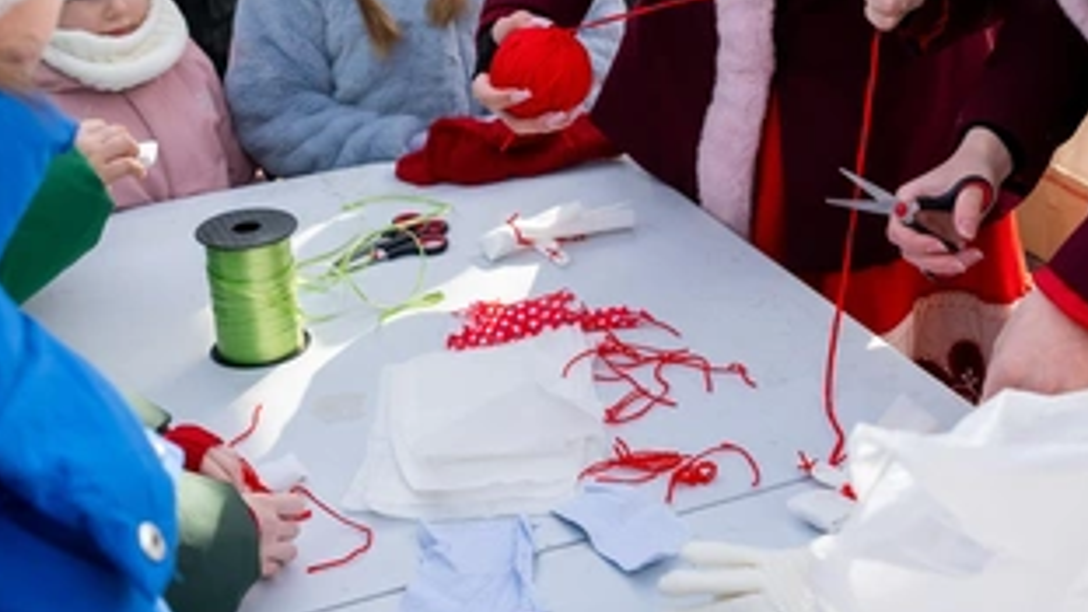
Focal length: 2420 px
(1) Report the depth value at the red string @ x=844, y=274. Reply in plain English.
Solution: It's about 2.13 m away.
